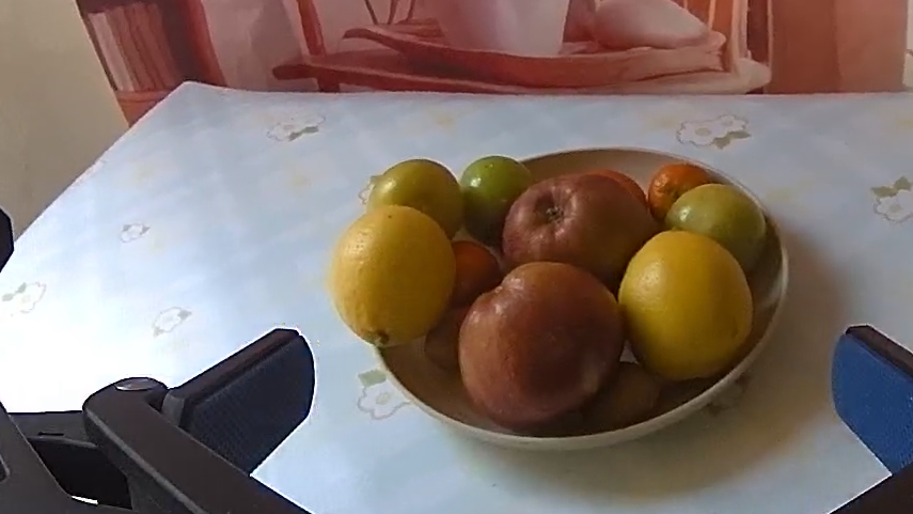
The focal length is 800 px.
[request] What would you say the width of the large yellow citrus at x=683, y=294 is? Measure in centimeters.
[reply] Around 5 cm, I'd say.
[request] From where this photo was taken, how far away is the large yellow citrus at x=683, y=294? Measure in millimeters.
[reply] Around 308 mm.
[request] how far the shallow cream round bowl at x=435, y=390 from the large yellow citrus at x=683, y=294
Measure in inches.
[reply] Roughly 4 in.
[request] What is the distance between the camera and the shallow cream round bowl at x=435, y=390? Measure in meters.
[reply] About 0.33 m from the camera.
